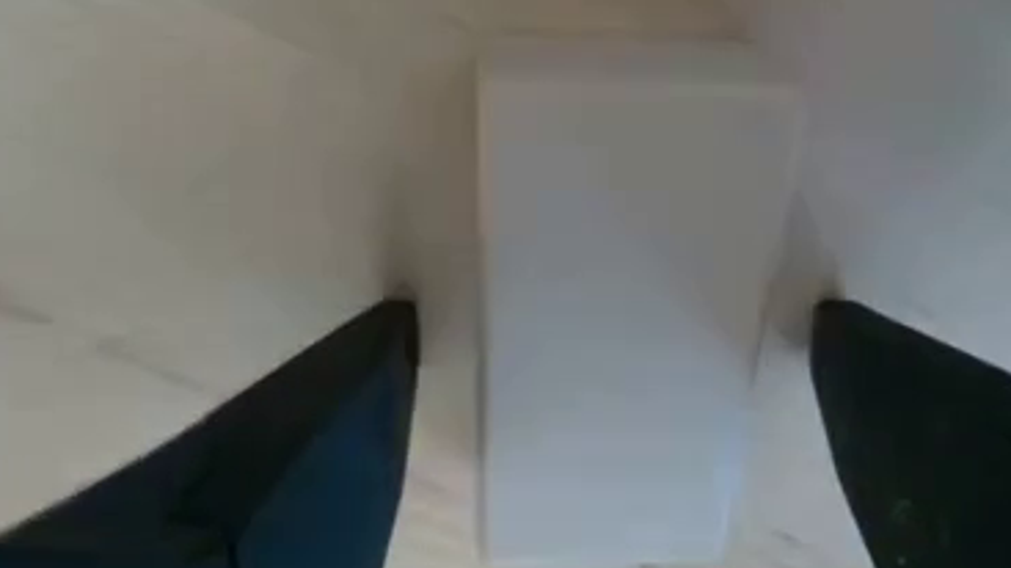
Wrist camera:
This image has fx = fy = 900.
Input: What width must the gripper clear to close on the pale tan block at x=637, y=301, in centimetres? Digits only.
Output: 3.1
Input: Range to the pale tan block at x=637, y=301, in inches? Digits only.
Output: 3.8
